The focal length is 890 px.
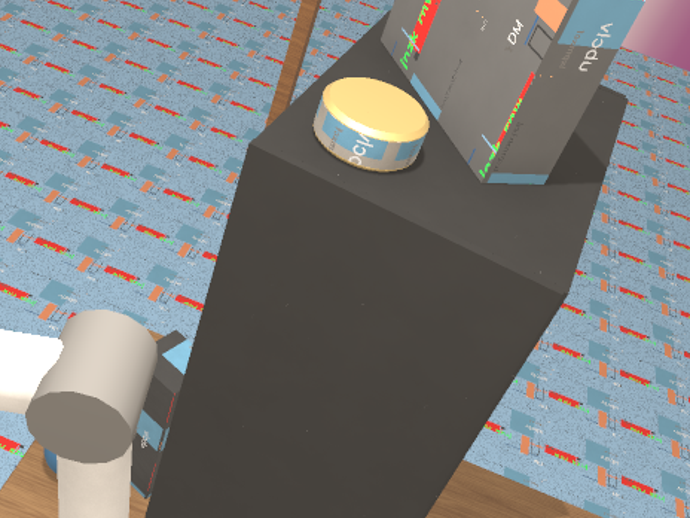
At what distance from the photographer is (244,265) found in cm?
72.3

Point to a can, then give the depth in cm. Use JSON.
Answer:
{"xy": [371, 124], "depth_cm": 66.2}

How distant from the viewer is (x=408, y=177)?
27.12 inches

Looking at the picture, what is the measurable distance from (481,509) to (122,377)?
3.000 ft

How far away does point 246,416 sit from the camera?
2.679ft

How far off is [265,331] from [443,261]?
0.591 feet

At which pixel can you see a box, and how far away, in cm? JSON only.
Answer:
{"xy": [506, 34], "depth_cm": 68.3}

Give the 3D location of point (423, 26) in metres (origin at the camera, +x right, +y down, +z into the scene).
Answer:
(0.067, -0.202, 0.789)

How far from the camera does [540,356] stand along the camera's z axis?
9.420 feet

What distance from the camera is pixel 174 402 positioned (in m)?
1.001

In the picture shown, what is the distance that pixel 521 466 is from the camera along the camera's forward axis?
2491mm

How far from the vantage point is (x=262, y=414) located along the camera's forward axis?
807mm

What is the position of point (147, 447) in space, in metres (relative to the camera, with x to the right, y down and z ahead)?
(-0.238, 0.228, 1.063)

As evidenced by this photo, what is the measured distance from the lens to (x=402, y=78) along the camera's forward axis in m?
0.812
